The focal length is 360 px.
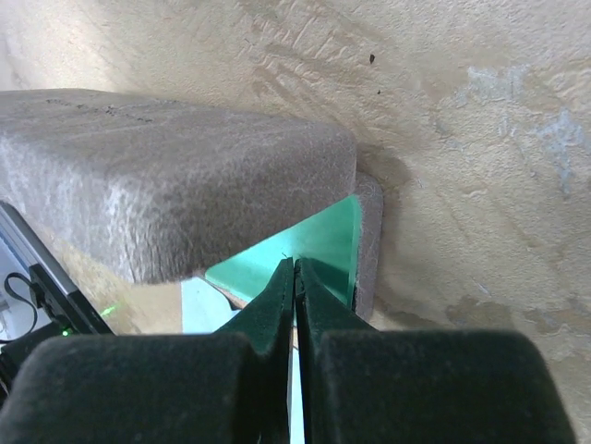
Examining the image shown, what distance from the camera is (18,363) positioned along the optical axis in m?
0.354

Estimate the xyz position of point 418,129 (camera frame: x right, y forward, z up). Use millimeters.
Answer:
(33, 102, 27)

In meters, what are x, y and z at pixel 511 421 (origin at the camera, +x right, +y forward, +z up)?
(0.017, 0.029, -0.016)

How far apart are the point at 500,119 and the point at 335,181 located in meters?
0.044

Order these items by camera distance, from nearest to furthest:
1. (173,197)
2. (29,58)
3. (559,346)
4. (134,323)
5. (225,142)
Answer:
(173,197) → (225,142) → (559,346) → (29,58) → (134,323)

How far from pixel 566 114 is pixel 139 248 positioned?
9.3 cm

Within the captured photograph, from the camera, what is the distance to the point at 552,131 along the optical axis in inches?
3.29

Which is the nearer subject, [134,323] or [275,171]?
[275,171]

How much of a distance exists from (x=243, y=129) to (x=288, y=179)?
0.099 feet

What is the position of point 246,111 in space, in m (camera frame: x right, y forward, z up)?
(-0.021, 0.137, 0.044)

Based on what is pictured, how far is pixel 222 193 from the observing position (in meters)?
0.060

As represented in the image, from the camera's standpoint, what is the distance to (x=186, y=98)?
0.161m

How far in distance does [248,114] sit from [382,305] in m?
0.086

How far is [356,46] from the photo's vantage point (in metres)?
0.105

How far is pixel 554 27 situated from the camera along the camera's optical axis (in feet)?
0.258

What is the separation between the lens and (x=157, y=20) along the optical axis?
0.505 ft

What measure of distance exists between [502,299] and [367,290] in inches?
1.70

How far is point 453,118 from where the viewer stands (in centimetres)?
9.6

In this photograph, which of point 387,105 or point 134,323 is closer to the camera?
point 387,105

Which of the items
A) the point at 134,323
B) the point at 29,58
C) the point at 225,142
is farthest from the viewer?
the point at 134,323

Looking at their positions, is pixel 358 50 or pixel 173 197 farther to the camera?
pixel 358 50

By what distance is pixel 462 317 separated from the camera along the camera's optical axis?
0.388ft
